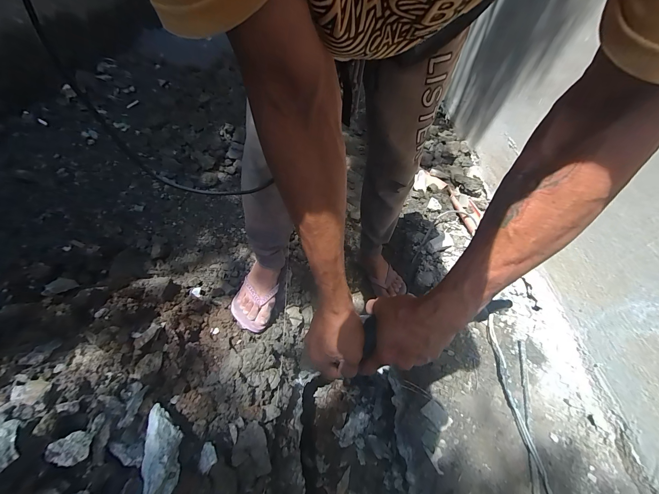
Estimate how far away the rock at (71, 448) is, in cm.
37.9
